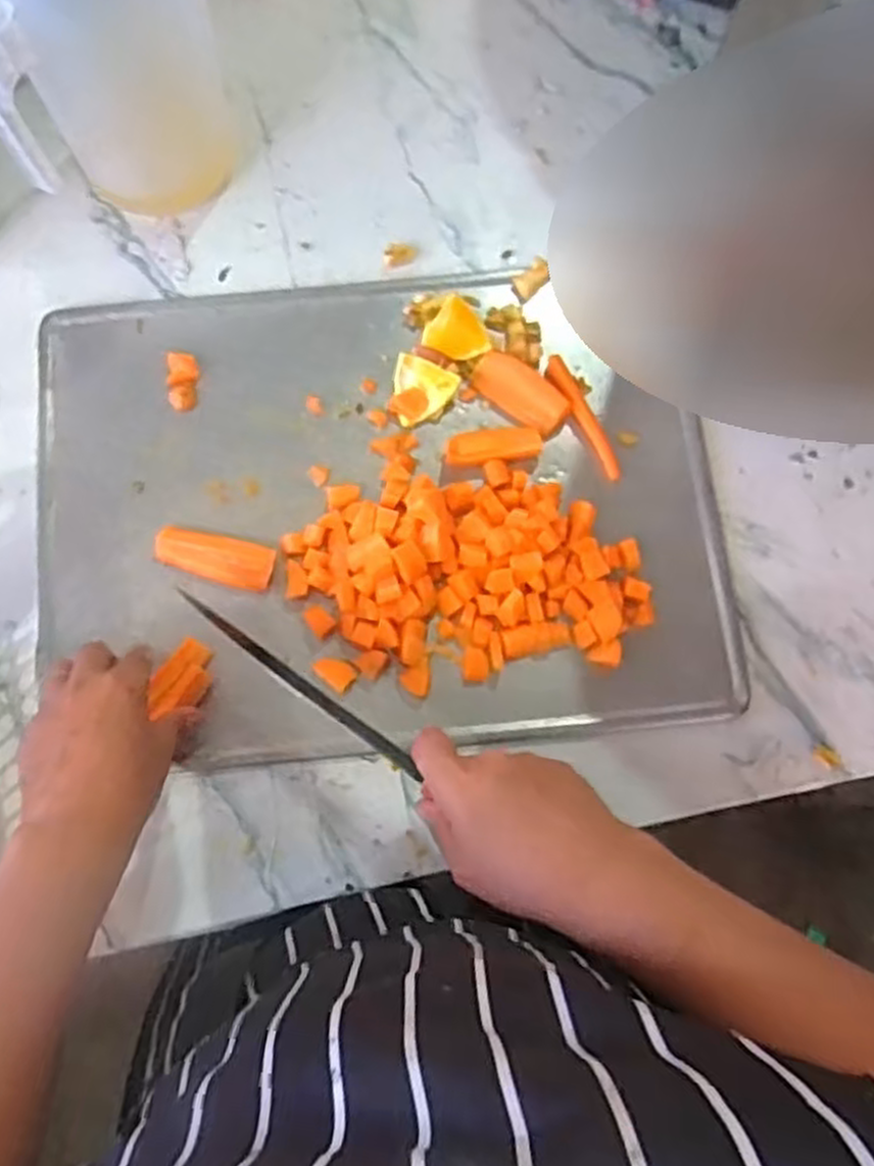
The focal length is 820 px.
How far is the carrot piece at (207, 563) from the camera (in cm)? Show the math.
Opposite edges: (153, 544), (274, 571)
Physical span ≈ 8.3 cm
Span in the image = √((274 − 153)² + (571 − 544)²) = 124 px
Depth = focal length × physical span / span in the image = 820 × 8.3 / 124 = 54.9 cm
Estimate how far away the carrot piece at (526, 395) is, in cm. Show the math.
Opposite edges: (477, 361), (563, 425)
Physical span ≈ 7.4 cm
Span in the image = √((563 − 477)² + (425 − 361)²) = 107 px
Depth = focal length × physical span / span in the image = 820 × 7.4 / 107 = 56.7 cm
